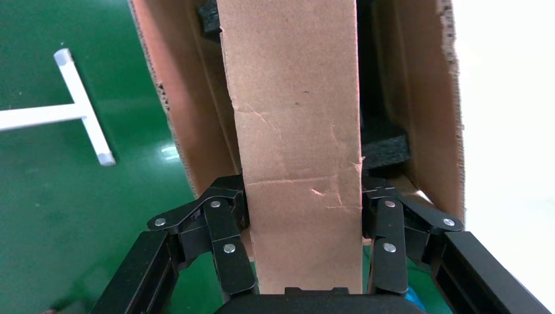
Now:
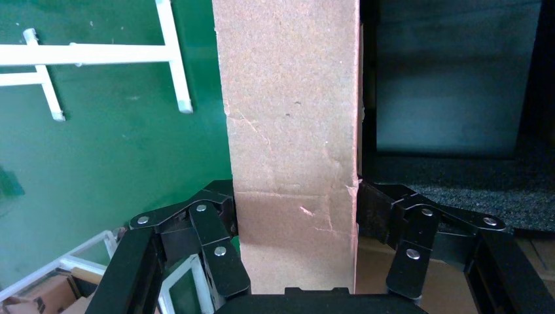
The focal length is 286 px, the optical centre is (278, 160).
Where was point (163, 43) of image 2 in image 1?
[71, 101]
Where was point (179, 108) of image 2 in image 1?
[100, 161]
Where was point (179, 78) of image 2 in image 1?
[94, 132]
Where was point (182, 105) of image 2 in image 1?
[103, 158]
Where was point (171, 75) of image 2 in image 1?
[85, 131]
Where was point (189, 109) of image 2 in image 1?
[111, 161]
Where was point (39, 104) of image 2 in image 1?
out of view
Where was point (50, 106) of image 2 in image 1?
out of view
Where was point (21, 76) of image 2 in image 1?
out of view
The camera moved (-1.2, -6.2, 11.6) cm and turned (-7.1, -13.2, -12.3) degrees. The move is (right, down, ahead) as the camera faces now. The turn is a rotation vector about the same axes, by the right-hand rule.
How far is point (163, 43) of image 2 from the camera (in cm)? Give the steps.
Match in image 1: (71, 101)
Lens distortion: small
Corrected for the turn = (71, 101) rotated by (7.1, 13.2, 12.3) degrees = (171, 39)
Shift in x = 171 - 163 = 8 px, too small to triangulate
Depth by eye ≈ 122.4 cm
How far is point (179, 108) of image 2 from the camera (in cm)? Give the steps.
Match in image 1: (100, 161)
Lens distortion: small
Corrected for the turn = (100, 161) rotated by (7.1, 13.2, 12.3) degrees = (186, 99)
Shift in y = 99 - 108 = -9 px, too small to triangulate
Depth by eye ≈ 134.3 cm
